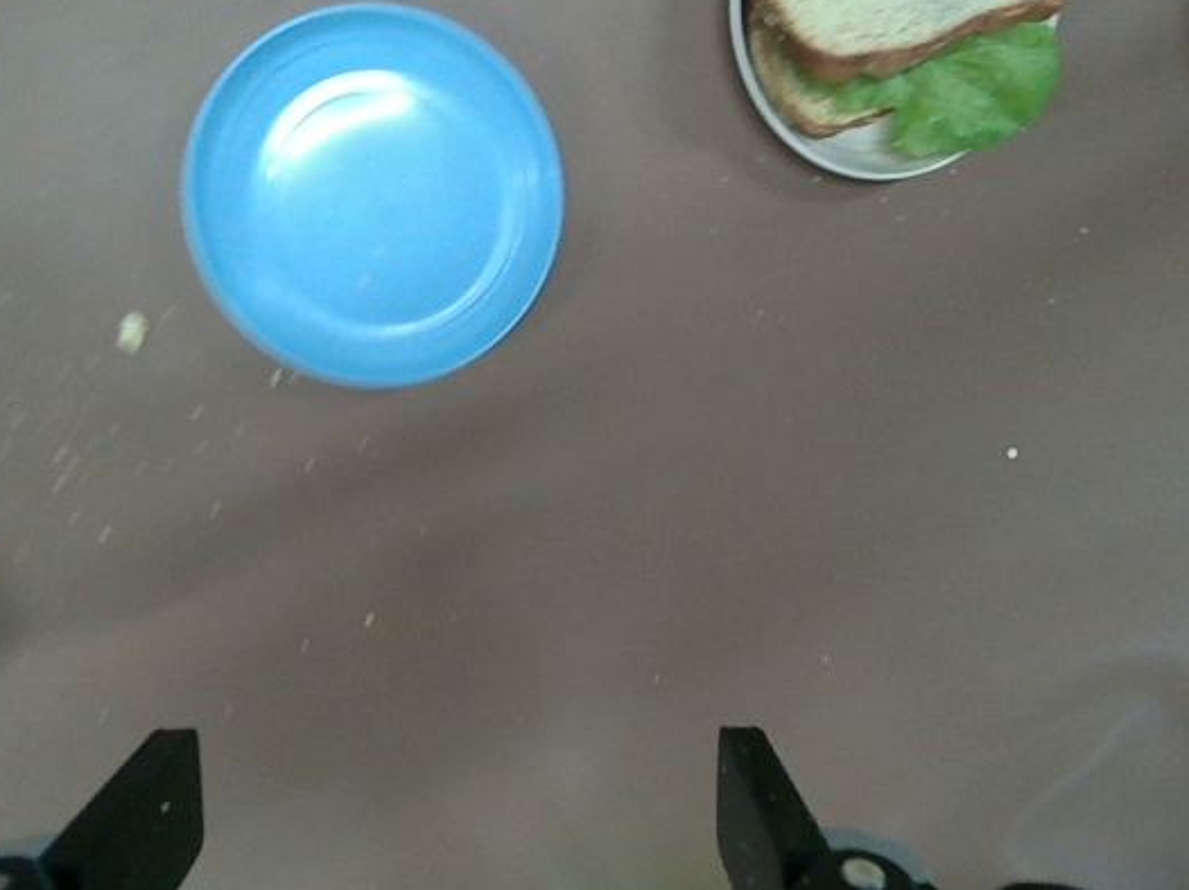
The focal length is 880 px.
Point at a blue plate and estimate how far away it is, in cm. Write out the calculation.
Pixel: (371, 166)
Edge pixels: (372, 5), (372, 385)
Size in the image = 385 - 5 = 380 px
Real size ≈ 20.1 cm
Distance from the camera = focal length · real size / size in the image = 880 · 20.1 / 380 = 46.5 cm
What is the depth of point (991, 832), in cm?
71.0
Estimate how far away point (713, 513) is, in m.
0.585
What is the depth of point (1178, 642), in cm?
68.5
